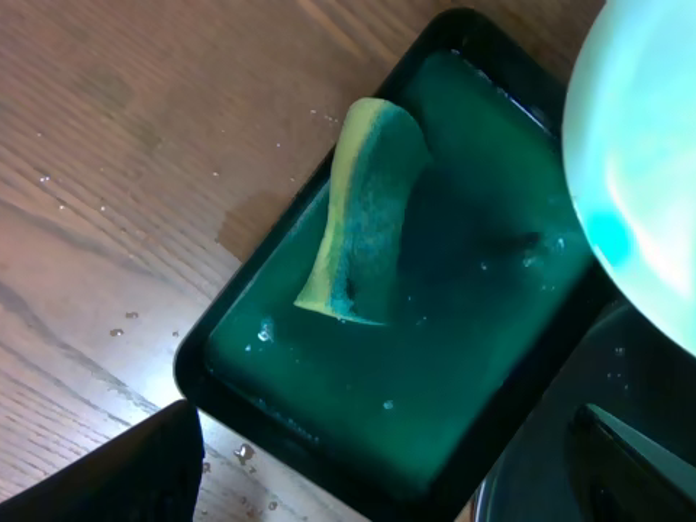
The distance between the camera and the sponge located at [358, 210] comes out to 24.5 centimetres.
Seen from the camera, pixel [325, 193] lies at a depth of 29.7 centimetres.
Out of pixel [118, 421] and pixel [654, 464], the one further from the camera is pixel [118, 421].
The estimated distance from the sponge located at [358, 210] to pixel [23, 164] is 19.9 centimetres.
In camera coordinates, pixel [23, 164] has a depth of 28.5 centimetres.
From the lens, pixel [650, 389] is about 31.9 centimetres away.
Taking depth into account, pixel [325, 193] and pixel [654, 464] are 25.0 centimetres apart.
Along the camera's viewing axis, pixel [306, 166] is 29.8 centimetres out.
